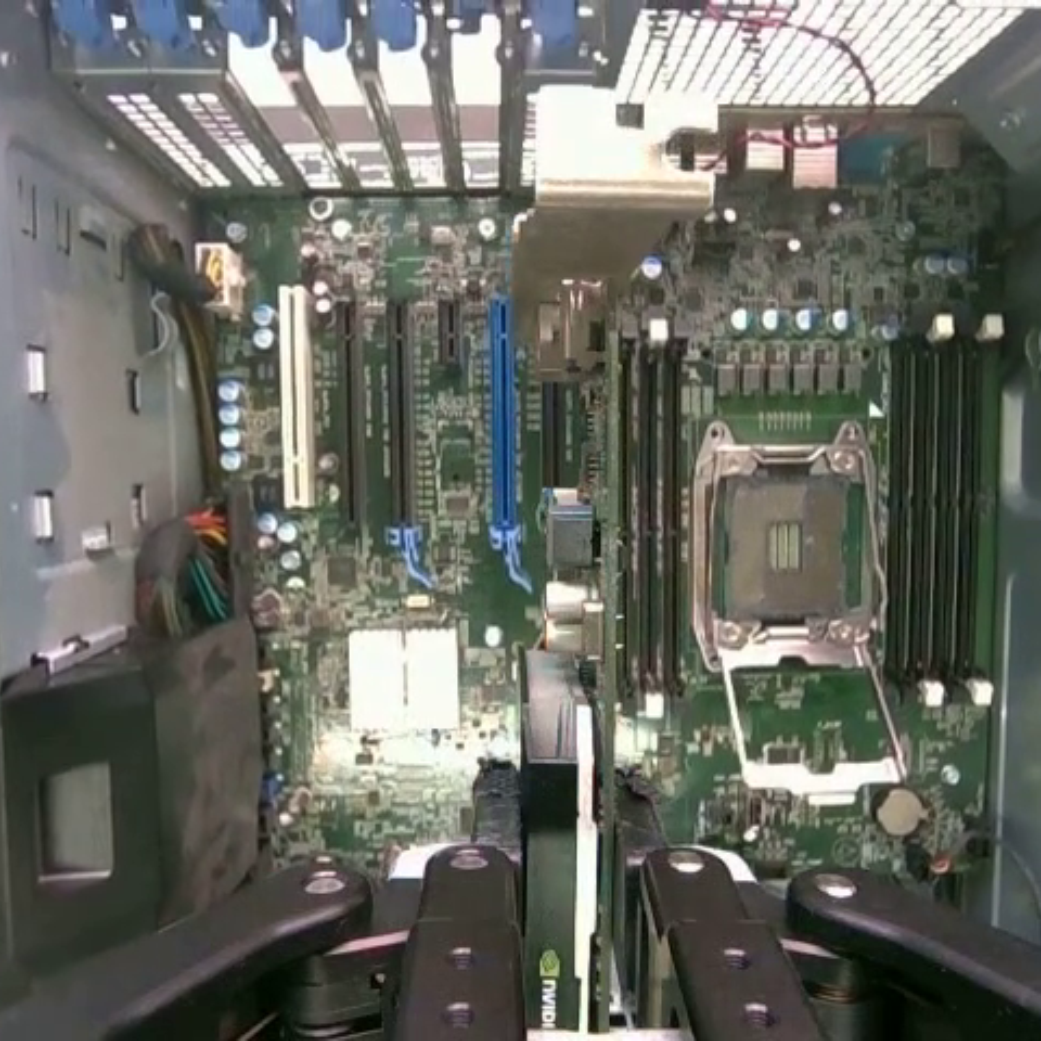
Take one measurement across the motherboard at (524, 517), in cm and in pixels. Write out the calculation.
Physical span ≈ 30.5 cm
Edges: (256, 526), (993, 502)
Span in the image = √((993 − 256)² + (526 − 502)²) = 737 px
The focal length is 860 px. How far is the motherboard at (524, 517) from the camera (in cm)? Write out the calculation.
Distance from the camera = focal length × physical span ÷ span in the image = 860 × 30.5 ÷ 737 = 35.6 cm
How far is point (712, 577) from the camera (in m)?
0.354
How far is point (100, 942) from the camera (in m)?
0.227
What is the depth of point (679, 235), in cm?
34.4
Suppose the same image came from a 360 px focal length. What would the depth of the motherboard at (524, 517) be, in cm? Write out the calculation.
Distance from the camera = focal length × physical span ÷ span in the image = 360 × 30.5 ÷ 737 = 14.9 cm
